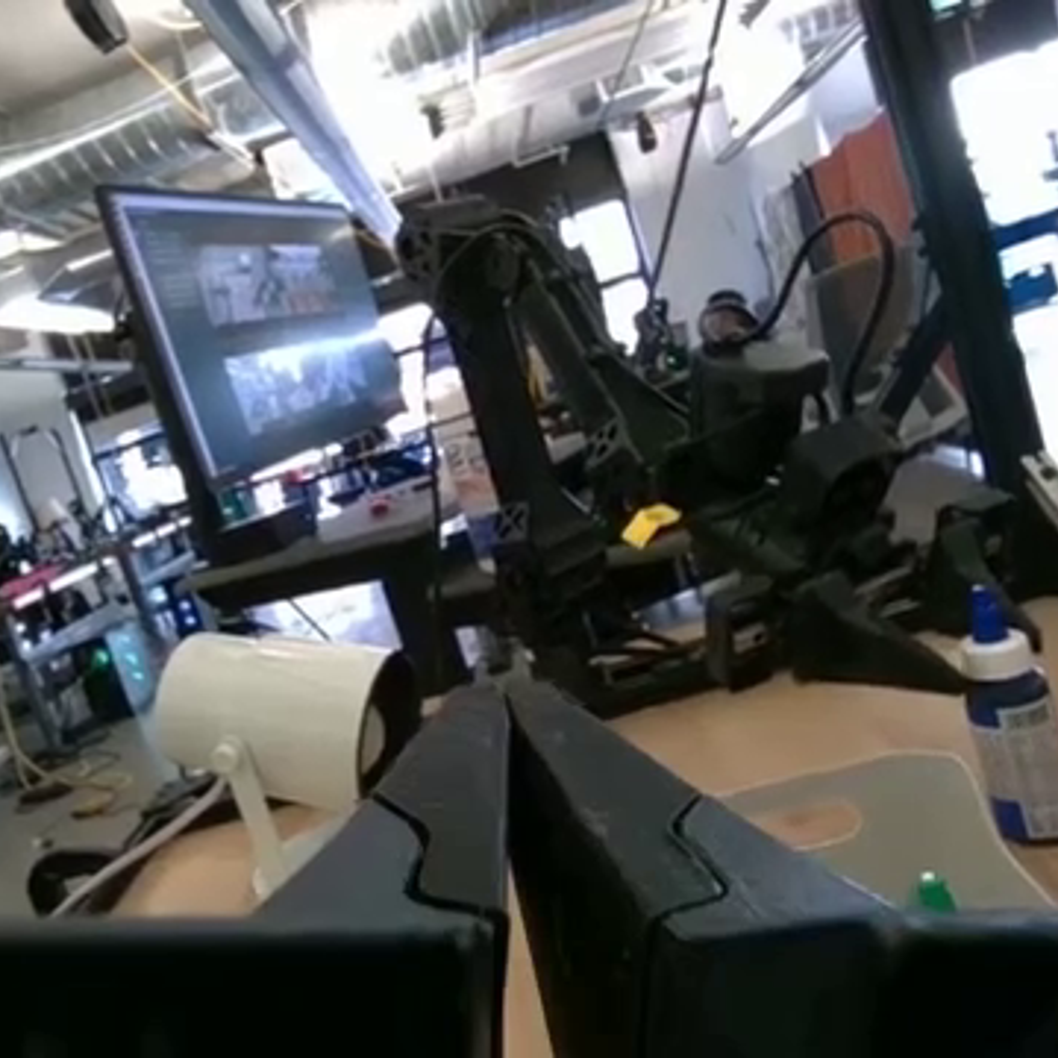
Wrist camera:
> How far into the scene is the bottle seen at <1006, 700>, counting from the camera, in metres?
0.431 metres
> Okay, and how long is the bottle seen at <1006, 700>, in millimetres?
122 millimetres
